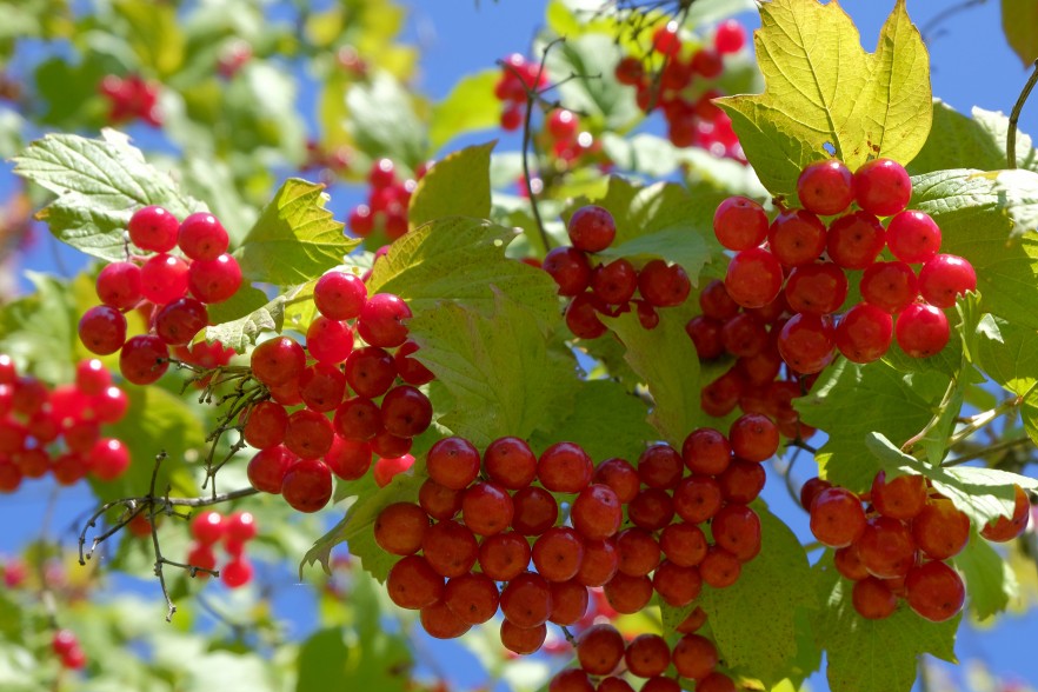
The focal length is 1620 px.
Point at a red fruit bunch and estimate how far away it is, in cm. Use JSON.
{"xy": [597, 545], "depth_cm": 28.7}
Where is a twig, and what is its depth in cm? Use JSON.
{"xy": [527, 137], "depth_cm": 35.5}
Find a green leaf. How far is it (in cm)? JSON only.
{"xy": [960, 483], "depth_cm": 26.4}
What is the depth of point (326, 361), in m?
0.291
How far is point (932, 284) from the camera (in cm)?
27.7
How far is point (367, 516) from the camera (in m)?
0.279
